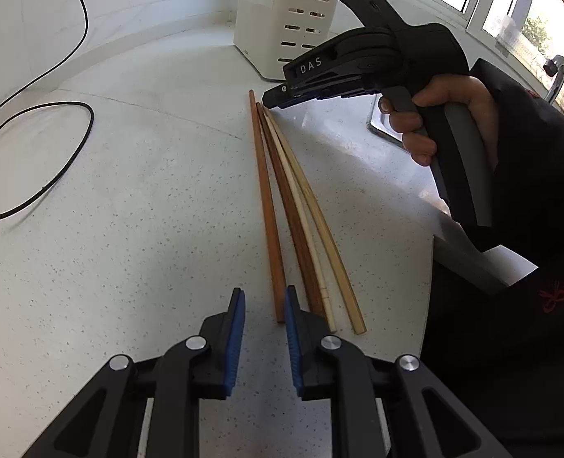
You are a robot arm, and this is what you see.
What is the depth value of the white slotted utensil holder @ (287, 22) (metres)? Roughly 0.224 m.
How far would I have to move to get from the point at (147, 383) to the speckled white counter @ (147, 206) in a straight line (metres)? Roughly 0.126 m.
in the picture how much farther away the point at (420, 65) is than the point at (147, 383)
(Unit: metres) Roughly 0.059 m.
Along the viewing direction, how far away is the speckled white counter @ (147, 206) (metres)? Roughly 0.155 m.
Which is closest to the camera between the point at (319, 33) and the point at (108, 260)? The point at (108, 260).
